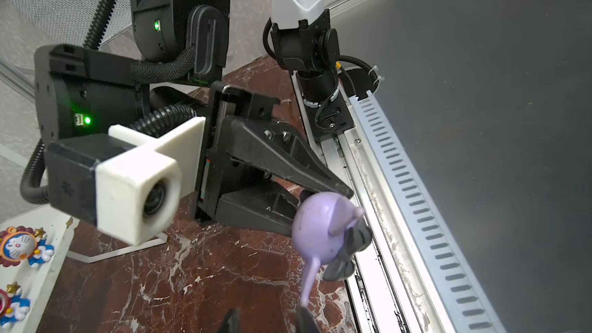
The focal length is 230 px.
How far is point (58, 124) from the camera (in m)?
0.14
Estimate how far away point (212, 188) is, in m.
0.16
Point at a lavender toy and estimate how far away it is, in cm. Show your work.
Location: (329, 233)
Edges: (298, 251), (369, 242)
Apparent span = √((369 − 298)² + (251 − 242)²) = 72 px
Real span ≈ 3.6 cm
Distance = focal length × real span ÷ apparent span = 230 × 3.6 ÷ 72 = 11.5 cm
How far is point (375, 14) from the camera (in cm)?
51.9
